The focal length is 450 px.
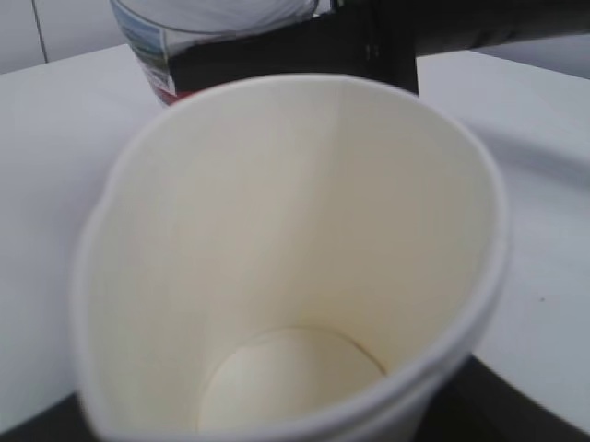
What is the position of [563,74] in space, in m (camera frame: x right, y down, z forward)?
(0.282, -0.139, 0.481)

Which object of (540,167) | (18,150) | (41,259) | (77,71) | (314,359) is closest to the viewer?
(314,359)

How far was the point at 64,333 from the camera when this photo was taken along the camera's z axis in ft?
0.554

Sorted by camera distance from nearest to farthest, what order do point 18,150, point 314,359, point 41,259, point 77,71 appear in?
point 314,359, point 41,259, point 18,150, point 77,71

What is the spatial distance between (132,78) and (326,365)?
1.010 feet

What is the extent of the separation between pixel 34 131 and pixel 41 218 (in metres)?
0.097

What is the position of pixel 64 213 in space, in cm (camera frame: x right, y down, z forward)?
(-11.4, 0.4, 22.7)

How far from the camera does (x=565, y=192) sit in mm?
281

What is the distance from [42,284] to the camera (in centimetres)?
18.7

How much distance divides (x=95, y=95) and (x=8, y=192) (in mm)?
130

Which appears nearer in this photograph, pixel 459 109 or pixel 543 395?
pixel 543 395

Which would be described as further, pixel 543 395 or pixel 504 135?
pixel 504 135

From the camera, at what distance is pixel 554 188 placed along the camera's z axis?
11.18 inches

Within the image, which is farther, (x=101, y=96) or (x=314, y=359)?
(x=101, y=96)

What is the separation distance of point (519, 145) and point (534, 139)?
0.061 feet

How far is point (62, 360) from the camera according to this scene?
0.159 meters

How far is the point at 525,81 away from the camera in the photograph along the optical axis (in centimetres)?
45.0

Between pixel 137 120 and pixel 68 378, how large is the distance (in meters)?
0.203

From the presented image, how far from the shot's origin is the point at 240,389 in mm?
142

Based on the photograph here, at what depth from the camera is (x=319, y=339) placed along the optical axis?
157 mm

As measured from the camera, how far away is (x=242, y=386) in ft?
0.468

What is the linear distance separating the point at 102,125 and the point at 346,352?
233 mm

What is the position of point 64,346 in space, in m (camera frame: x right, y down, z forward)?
(-0.083, 0.051, 0.164)
